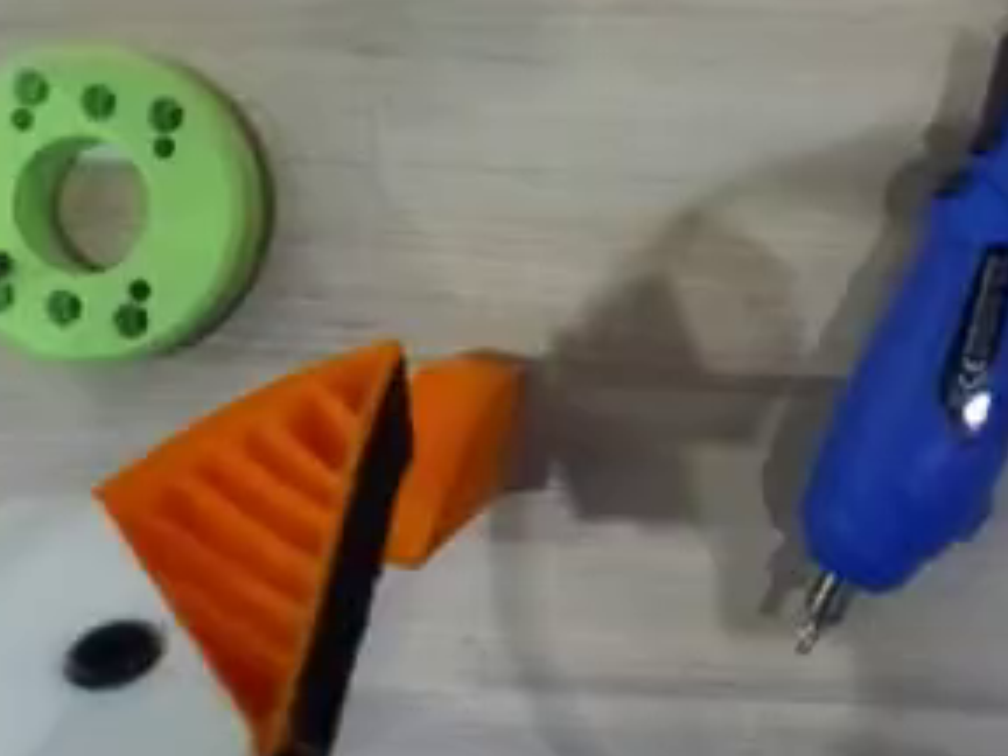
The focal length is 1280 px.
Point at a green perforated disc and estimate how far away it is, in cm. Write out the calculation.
Pixel: (61, 103)
Edges: (98, 47), (98, 358)
Apparent span = 358 - 47 = 311 px
Real span ≈ 8.5 cm
Distance from the camera = focal length × real span / apparent span = 1280 × 8.5 / 311 = 35.0 cm
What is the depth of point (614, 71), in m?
0.363
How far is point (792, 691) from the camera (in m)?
0.366
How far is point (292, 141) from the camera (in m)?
0.368
